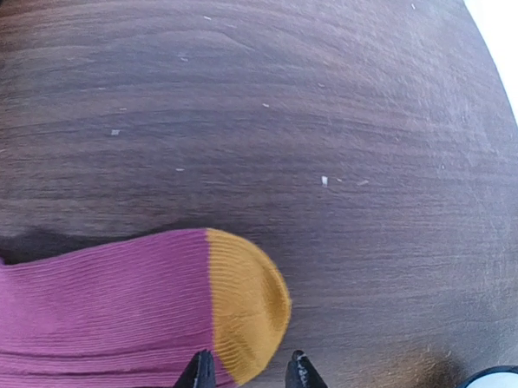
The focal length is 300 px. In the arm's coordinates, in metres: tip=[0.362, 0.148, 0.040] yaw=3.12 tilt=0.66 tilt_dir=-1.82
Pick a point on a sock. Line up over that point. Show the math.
Sock: at (107, 321)
Going straight down, the gripper lands at: (238, 345)
Error right in the picture ≈ -0.056 m
Error up in the picture ≈ 0.011 m
Picture right, in the arm's axes = (cos(yaw), sin(yaw)) = (cos(3.12), sin(3.12)) = (-1.000, 0.022)
Picture up, in the arm's axes = (-sin(yaw), cos(yaw)) = (-0.022, -1.000)
Move = error right · picture right + error up · picture up = -0.056 · (-1.000, 0.022) + 0.011 · (-0.022, -1.000) = (0.056, -0.012) m
New position = tip + move = (0.362, 0.148) + (0.056, -0.012) = (0.418, 0.136) m
Length of the move = √(0.056² + (-0.012)²) = 0.057 m
Lined up to begin with (within 0.02 m)? 0.057 ≥ 0.02, so no
